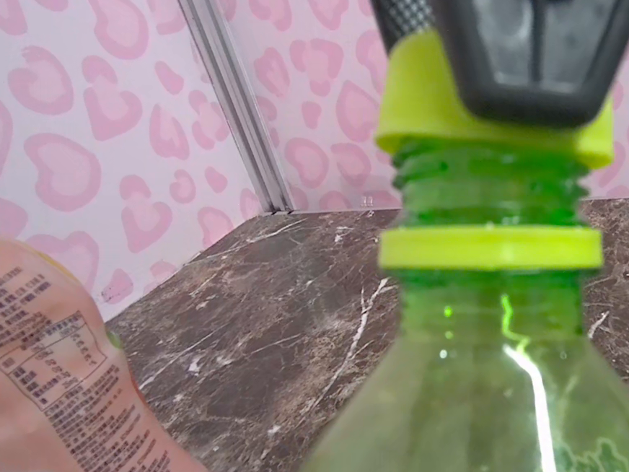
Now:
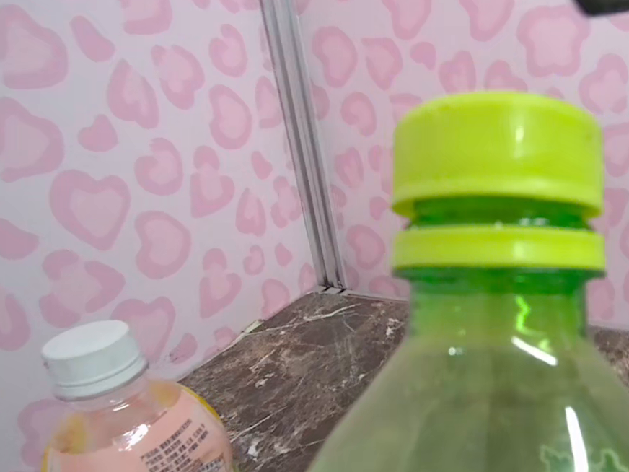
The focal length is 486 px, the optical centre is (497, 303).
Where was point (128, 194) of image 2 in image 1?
[7, 114]
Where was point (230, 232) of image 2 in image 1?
[146, 155]
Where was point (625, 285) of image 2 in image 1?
hidden
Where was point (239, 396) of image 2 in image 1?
[178, 321]
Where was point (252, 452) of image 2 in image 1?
[193, 368]
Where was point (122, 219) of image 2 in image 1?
[6, 144]
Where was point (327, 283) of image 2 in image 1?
[274, 208]
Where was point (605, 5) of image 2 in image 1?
moved
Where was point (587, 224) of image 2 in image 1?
moved
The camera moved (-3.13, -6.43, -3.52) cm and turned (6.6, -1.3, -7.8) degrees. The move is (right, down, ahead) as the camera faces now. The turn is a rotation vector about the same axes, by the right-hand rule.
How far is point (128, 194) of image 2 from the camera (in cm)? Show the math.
Match in image 1: (7, 114)
Lens distortion: small, but non-square pixels can throw off triangulation
Estimated depth ≈ 52.4 cm
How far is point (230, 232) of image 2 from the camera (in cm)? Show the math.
Match in image 1: (146, 155)
Lens distortion: small, but non-square pixels can throw off triangulation
Estimated depth ≈ 64.4 cm
